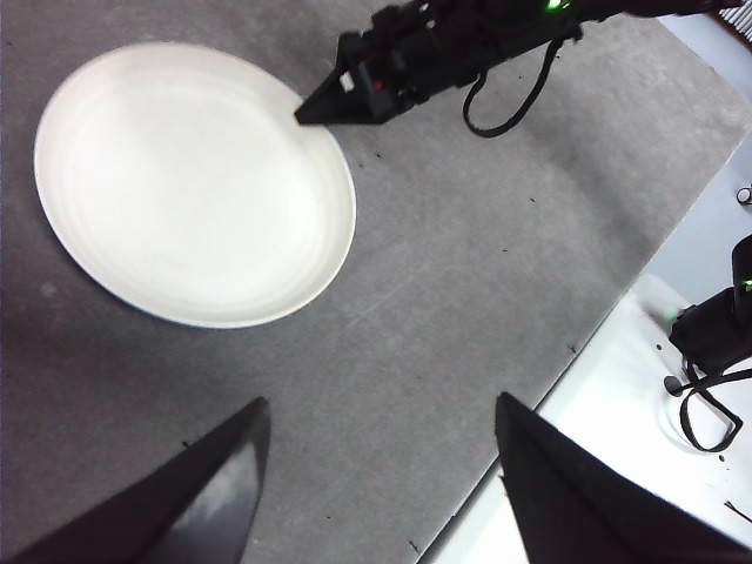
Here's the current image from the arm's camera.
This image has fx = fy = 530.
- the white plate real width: 229 mm.
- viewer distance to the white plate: 395 mm.
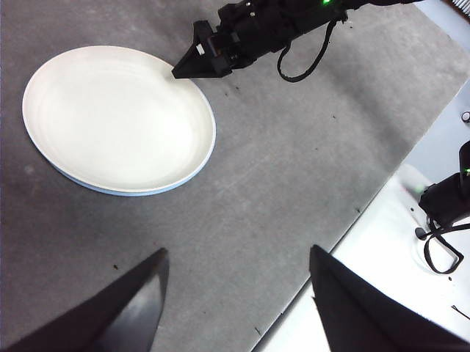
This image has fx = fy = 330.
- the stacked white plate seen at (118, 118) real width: 214 mm.
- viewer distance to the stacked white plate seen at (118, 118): 400 mm.
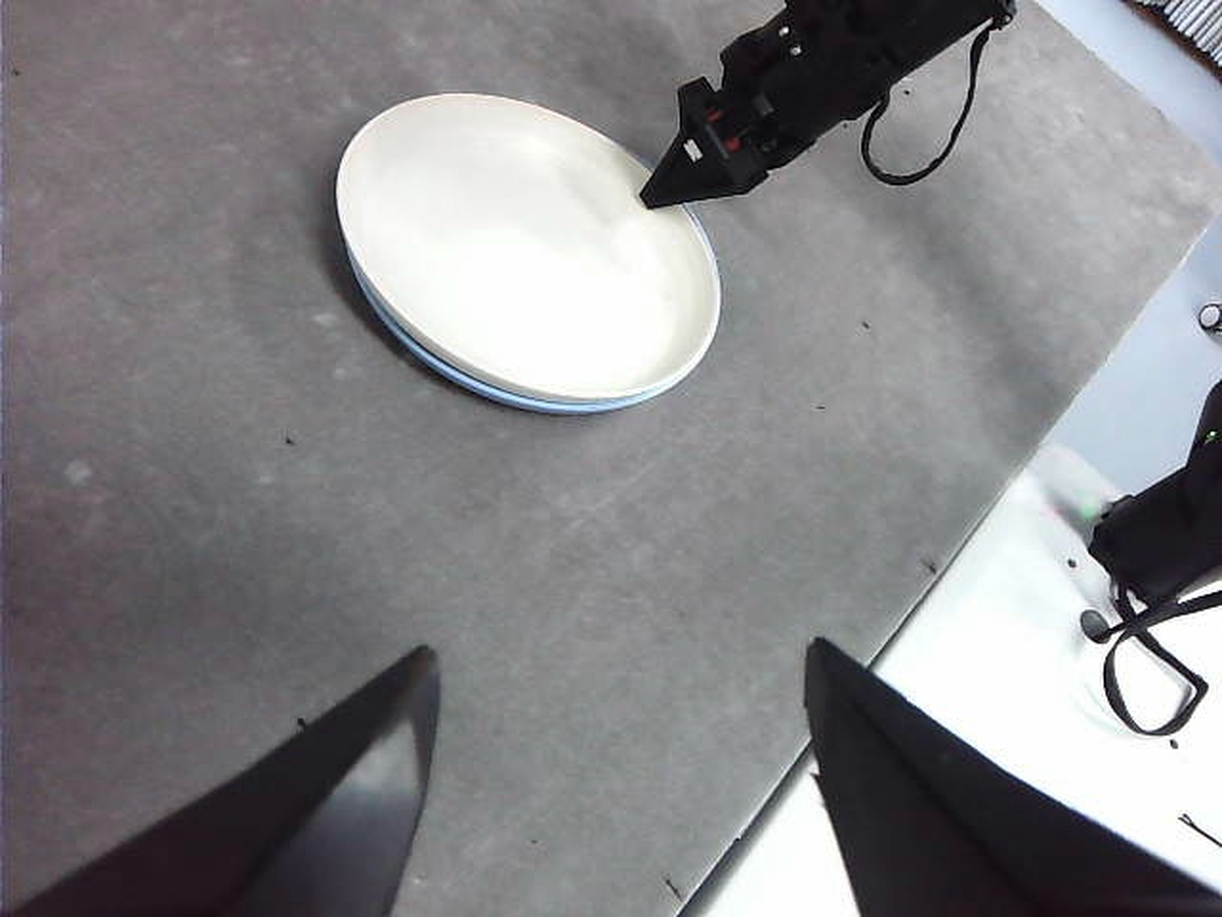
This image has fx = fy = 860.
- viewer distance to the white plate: 474 mm.
